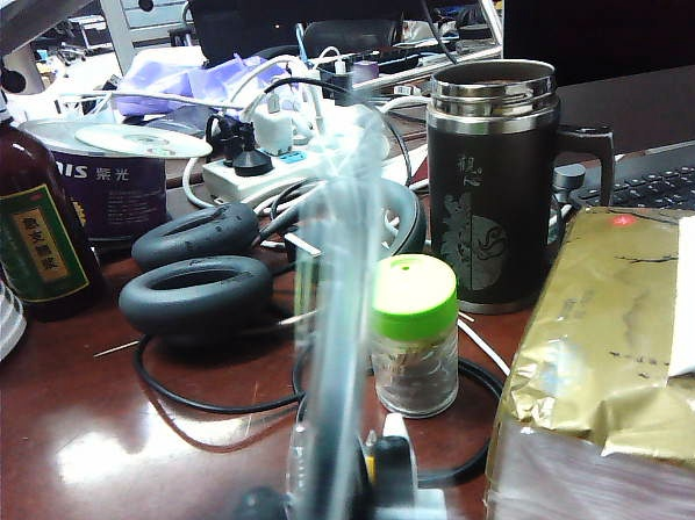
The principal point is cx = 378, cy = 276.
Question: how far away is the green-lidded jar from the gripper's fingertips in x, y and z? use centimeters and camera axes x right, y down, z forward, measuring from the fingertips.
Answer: (2.7, -0.8, 15.8)

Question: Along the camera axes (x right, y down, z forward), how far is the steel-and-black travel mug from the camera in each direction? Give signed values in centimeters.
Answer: (7.0, -5.5, 31.7)

